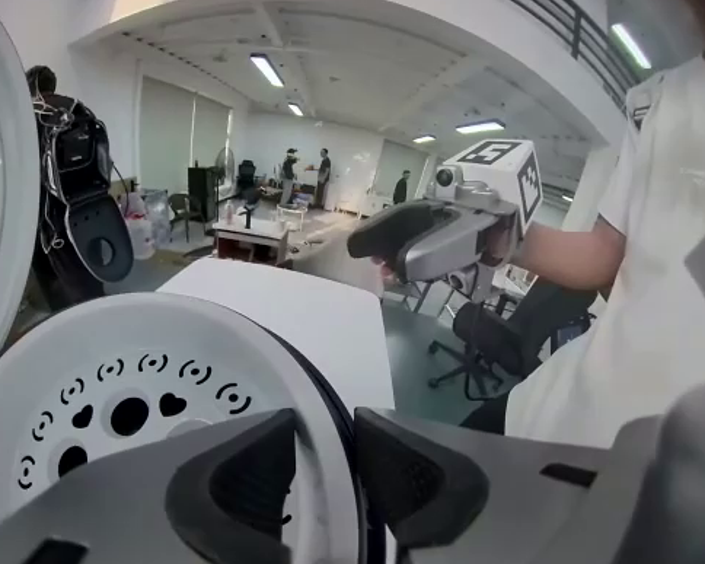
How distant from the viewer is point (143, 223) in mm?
1710

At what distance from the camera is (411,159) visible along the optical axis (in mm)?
5234

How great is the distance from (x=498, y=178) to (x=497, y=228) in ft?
0.147

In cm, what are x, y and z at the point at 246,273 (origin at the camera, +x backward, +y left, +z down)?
(-61.5, 31.6, -3.0)

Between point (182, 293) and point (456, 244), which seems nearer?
point (456, 244)

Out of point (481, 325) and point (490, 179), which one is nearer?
point (490, 179)

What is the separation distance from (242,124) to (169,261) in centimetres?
490.6

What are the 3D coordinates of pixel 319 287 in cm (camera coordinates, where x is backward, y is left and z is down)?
(-63.9, 9.6, 1.7)

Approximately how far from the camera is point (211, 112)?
3.602m

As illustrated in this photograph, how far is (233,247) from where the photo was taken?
183.3cm

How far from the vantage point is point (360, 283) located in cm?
103.4

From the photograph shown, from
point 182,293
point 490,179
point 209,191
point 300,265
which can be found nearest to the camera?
point 490,179

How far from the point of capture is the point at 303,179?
544.2cm

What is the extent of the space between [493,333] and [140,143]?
441.9 centimetres

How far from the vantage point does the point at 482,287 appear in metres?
0.231

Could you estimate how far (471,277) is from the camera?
0.732 feet

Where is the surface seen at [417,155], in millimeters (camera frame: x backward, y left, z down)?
(-5193, -1681, -3191)

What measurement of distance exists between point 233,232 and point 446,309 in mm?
2305

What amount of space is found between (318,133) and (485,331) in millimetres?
5736

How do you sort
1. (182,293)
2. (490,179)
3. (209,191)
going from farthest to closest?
(209,191) > (182,293) > (490,179)

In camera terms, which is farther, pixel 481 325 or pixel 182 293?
pixel 481 325

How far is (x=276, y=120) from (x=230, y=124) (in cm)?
114.2

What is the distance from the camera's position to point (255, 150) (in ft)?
16.476
